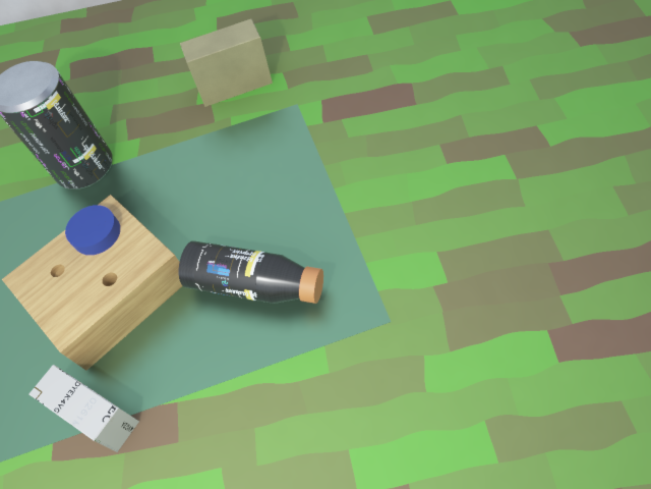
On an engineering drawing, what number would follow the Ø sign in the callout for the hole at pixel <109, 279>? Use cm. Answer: 1.4
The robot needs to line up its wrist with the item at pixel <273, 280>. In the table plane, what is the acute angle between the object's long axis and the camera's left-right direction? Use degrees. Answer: 14
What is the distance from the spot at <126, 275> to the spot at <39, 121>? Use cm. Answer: 16.9
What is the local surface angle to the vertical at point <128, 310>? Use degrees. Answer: 0
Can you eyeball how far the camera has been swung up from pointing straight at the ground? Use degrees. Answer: 32
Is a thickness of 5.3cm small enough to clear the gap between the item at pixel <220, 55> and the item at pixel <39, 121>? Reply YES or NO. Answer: YES
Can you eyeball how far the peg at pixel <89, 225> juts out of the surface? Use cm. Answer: 1.4
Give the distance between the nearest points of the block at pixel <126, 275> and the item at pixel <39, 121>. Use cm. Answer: 6.7
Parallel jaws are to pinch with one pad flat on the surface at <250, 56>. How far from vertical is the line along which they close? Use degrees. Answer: 90
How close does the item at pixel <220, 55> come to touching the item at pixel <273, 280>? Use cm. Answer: 20.0
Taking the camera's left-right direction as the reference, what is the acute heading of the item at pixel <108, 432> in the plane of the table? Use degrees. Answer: 31
